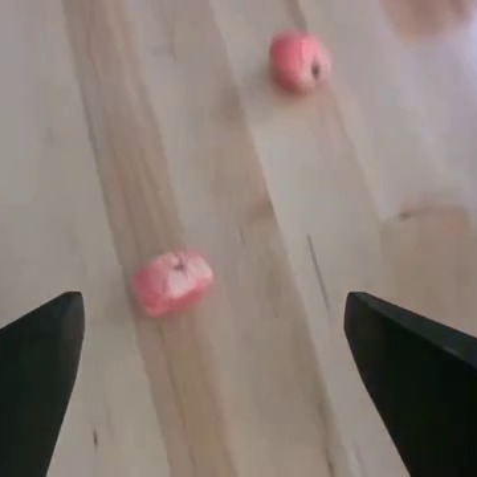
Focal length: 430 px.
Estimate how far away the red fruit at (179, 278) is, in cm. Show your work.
Actual size ≈ 3.2 cm
Endpoints: (138, 299), (207, 264)
Size in pixels = √((207 − 138)² + (299 − 264)²) = 77 px
Distance from the camera = focal length × actual size ÷ size in pixels = 430 × 3.2 ÷ 77 = 17.9 cm
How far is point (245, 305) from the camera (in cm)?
19.2
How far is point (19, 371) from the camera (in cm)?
7.2
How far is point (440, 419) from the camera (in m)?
0.075
